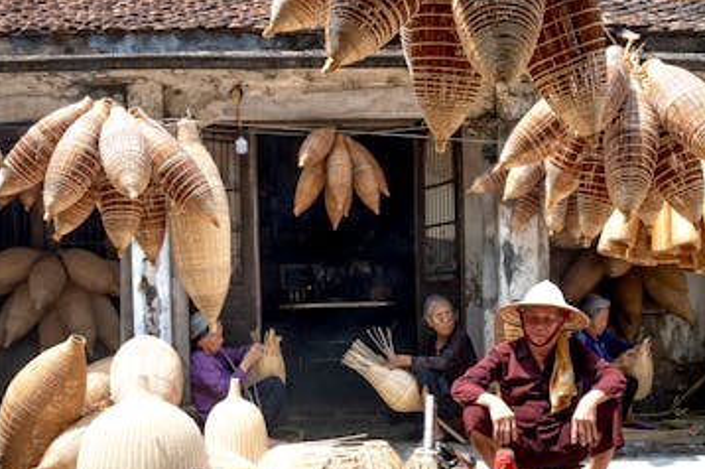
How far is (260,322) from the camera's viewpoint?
9.41 metres

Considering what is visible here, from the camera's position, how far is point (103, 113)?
4150 mm

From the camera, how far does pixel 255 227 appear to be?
28.3 feet

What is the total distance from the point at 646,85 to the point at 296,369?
288 inches

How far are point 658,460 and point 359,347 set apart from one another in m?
2.55

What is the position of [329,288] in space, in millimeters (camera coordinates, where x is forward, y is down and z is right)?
(10532, 657, -270)

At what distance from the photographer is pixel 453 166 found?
8715 millimetres

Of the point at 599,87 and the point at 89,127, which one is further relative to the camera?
the point at 89,127

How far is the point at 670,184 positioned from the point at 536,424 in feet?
5.62

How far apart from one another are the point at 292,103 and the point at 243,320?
234 cm

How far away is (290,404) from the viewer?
9345mm

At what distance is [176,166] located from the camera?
3.99m

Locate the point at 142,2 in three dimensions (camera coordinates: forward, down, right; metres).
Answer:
(7.28, -1.84, -1.68)

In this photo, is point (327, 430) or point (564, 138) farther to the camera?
point (327, 430)

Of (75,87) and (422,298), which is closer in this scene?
(75,87)

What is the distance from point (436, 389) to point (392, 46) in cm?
263

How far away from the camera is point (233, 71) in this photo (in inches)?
262

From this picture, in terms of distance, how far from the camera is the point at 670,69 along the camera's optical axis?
11.1ft

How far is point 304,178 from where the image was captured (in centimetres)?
756

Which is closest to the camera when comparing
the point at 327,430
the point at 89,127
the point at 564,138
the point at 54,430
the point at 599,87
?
the point at 599,87

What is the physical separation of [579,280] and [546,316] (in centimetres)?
396

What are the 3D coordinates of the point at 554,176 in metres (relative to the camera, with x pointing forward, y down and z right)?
(3.87, -0.25, 0.88)

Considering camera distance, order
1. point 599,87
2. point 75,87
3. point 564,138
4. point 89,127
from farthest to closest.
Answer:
point 75,87 > point 89,127 > point 564,138 > point 599,87
